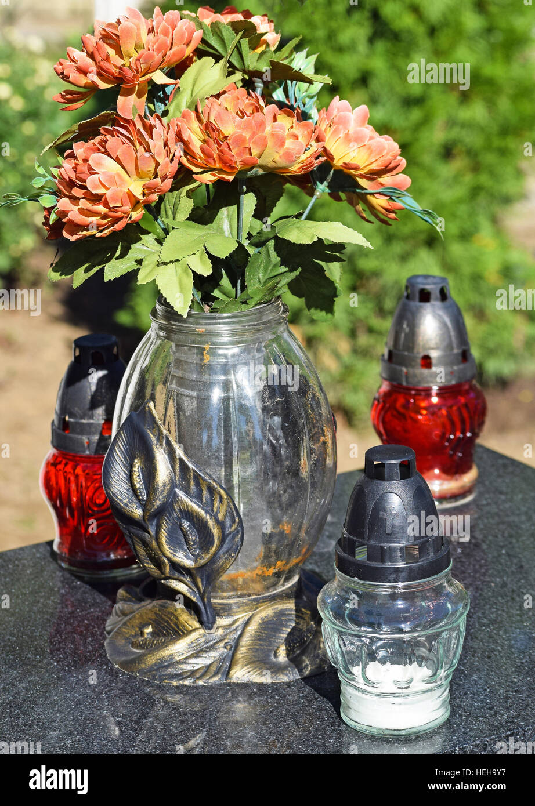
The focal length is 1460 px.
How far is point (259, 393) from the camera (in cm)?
98.5
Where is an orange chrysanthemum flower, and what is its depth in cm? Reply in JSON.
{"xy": [245, 137], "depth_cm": 90.9}
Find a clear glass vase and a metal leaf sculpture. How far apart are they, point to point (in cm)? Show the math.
Clear glass vase: at (245, 429), depth ≈ 98.0 cm
Metal leaf sculpture: at (170, 509), depth ≈ 98.2 cm
Difference across the image ≈ 7.3 cm
Depth difference = 98.2 - 98.0 = 0.2 cm
Distance = √(difference across the image² + depth difference²) = √(7.3² + 0.2²) = 7.3 cm
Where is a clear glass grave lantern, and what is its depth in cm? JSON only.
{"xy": [393, 602], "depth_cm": 93.3}
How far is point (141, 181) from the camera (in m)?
0.924
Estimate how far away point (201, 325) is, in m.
0.978
